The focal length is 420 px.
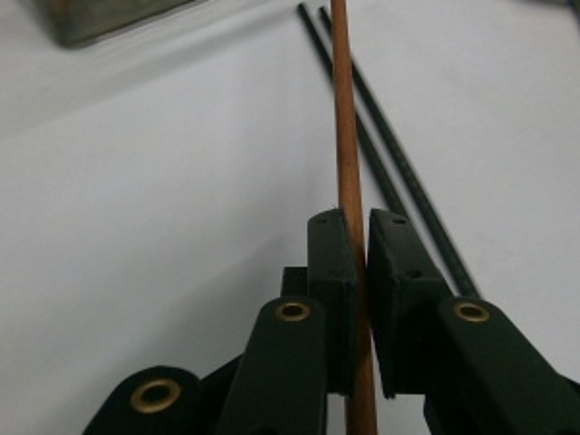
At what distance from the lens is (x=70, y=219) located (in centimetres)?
14.8

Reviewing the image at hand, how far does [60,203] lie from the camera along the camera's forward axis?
0.151m

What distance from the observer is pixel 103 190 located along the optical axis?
155 mm

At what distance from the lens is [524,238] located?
0.516 feet

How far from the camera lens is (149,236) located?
0.147 metres

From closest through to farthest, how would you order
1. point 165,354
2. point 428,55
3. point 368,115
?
point 165,354
point 368,115
point 428,55

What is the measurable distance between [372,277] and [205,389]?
0.045 meters

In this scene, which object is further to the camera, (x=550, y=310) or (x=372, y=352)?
(x=550, y=310)

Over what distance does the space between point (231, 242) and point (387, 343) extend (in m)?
0.081

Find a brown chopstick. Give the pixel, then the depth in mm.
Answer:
(347,132), 134 mm

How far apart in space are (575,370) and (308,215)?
106 mm

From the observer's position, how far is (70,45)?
0.185 metres

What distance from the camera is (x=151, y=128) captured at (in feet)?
0.554

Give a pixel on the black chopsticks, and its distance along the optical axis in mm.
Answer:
(403, 169), 168 mm

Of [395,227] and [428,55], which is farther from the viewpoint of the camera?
[428,55]

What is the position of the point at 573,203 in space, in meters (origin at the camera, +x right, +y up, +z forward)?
(0.119, 0.006, 0.167)

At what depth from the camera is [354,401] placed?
0.083 metres

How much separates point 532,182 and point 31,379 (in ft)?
0.630

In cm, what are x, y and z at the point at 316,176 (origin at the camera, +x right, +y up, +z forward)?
(1.0, 1.6, 16.4)
